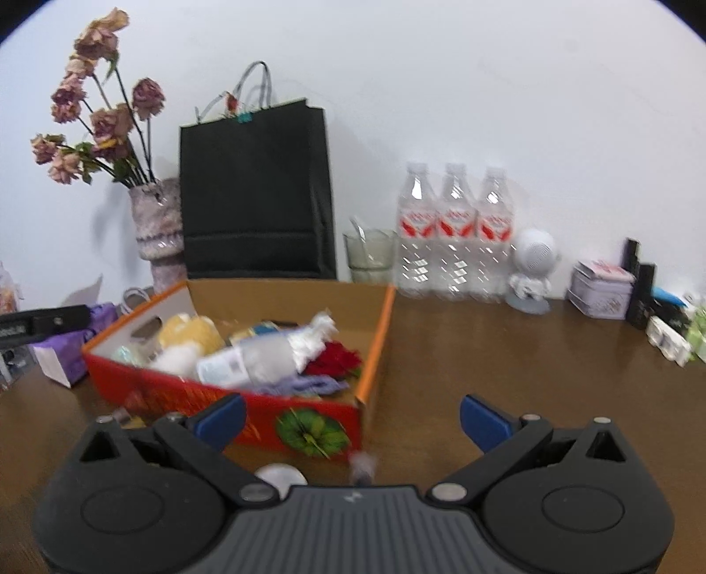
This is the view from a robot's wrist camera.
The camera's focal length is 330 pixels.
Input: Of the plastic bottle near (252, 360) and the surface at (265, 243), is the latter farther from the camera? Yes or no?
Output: Yes
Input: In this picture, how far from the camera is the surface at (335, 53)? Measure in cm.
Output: That's 43.1 centimeters.
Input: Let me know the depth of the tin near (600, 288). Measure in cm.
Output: Its depth is about 44.4 centimeters.
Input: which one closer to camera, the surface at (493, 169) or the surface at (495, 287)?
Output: Pretty sure it's the surface at (493, 169).
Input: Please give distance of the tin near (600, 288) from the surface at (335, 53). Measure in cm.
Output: Around 61.0 centimeters, point to point.
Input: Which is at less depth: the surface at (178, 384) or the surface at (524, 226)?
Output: The surface at (178, 384) is nearer.
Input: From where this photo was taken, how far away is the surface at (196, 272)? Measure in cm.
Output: Around 53.5 centimeters.
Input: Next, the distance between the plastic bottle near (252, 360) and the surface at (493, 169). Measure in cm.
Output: Looks like 44.6 centimeters.
